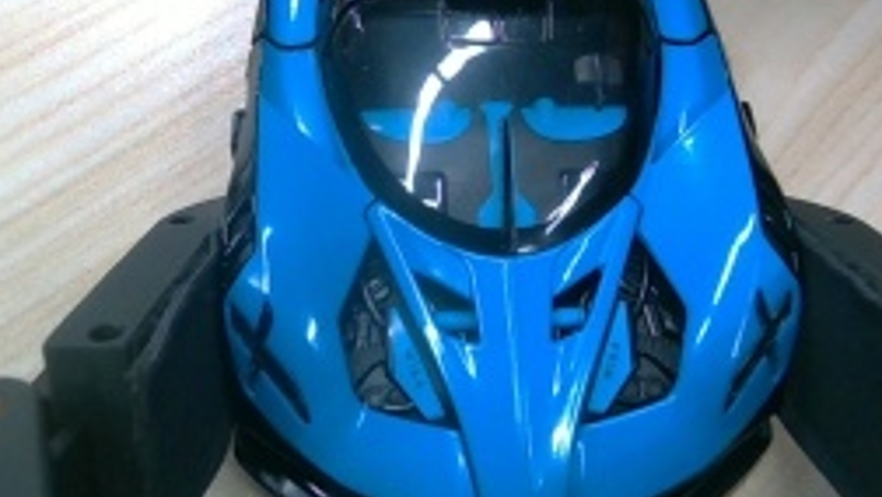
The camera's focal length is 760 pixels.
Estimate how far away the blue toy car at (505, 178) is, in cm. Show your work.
Physical span ≈ 5.8 cm
Edges: (232, 178), (771, 178)
Span in the image = 771 - 232 = 539 px
Distance from the camera = focal length · physical span / span in the image = 760 · 5.8 / 539 = 8.2 cm
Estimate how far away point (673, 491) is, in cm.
7.8
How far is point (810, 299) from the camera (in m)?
0.078
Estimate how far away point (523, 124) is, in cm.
8.2
